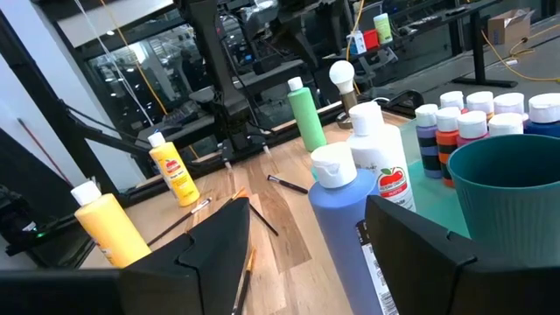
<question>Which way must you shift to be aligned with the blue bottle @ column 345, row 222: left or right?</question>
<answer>Right</answer>
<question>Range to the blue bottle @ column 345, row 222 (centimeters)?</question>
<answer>18.7cm</answer>
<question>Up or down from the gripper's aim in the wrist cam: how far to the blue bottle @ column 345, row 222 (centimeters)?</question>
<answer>Down 5.0cm</answer>
